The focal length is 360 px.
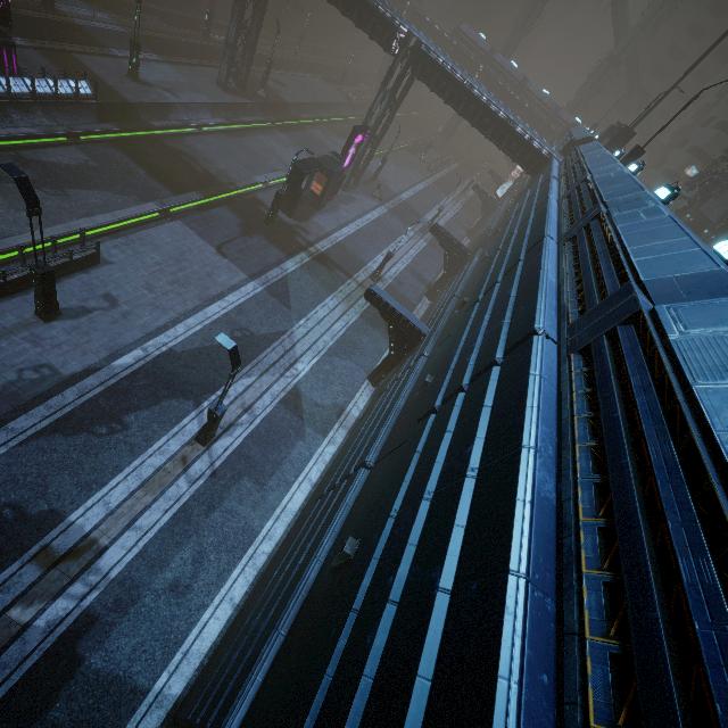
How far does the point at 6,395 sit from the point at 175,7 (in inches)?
1851

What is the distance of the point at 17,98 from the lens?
19.5 m

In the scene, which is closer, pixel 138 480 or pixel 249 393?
pixel 138 480

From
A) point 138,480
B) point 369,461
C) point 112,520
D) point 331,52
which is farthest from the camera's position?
point 331,52

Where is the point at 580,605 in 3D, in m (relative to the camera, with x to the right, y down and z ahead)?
(1.72, 1.92, 2.89)

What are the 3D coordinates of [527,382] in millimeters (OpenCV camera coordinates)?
(2314, 266, 5160)

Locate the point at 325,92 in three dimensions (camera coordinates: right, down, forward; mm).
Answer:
(-4996, -35565, 47719)

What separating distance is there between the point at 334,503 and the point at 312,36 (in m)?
74.7

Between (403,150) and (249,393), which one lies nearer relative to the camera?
(249,393)

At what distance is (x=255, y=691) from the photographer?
6324mm

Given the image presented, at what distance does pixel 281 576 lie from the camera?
9.33m

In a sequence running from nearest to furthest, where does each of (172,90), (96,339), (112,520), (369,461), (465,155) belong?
1. (369,461)
2. (112,520)
3. (96,339)
4. (172,90)
5. (465,155)

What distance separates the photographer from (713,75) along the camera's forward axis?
5959 centimetres

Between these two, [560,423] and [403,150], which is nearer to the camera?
[560,423]

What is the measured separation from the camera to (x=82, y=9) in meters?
28.5

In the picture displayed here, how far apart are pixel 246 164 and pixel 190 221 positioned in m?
11.9

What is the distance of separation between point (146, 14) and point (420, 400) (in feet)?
152

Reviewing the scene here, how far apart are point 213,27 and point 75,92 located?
28556 mm

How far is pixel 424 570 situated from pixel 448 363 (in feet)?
21.1

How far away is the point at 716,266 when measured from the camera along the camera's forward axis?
5.17 metres

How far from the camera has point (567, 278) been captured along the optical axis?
8328mm

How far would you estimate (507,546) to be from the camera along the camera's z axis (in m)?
3.27

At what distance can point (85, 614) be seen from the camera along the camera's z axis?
9.98 m
